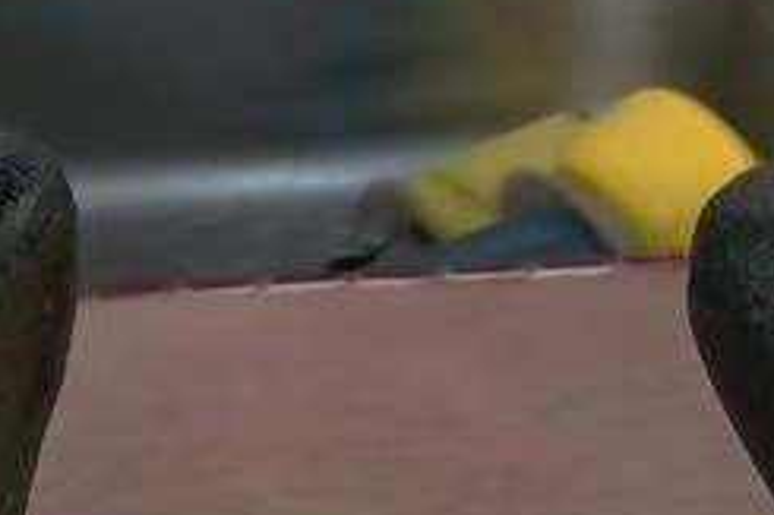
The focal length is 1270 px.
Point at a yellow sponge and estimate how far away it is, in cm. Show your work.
Location: (649, 156)
Edges: (616, 212), (699, 101)
Apparent span = √((699 − 616)² + (212 − 101)²) = 139 px
Real span ≈ 5.2 cm
Depth = focal length × real span / apparent span = 1270 × 5.2 / 139 = 47.5 cm
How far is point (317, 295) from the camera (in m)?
0.278
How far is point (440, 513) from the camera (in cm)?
21.5
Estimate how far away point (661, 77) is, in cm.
58.2
